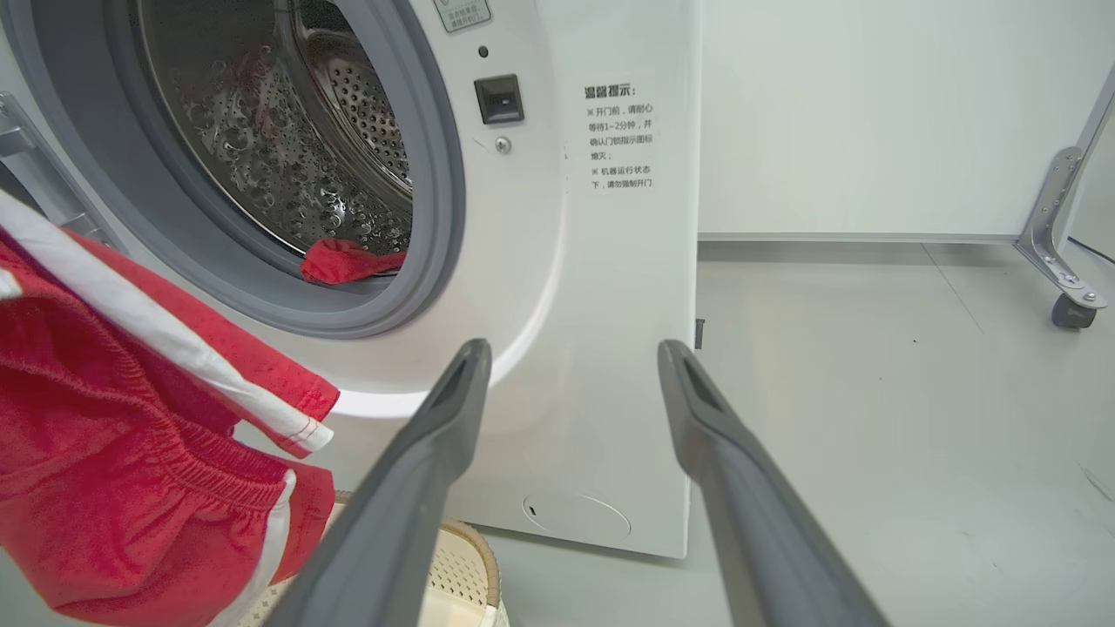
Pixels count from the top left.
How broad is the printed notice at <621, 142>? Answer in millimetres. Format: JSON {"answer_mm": 33}
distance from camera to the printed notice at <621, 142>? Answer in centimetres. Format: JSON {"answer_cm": 19.2}
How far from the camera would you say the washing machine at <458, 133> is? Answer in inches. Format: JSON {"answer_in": 9.0}
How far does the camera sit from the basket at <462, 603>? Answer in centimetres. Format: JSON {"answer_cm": 39.5}
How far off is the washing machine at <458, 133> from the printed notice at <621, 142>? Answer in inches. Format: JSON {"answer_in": 3.6}
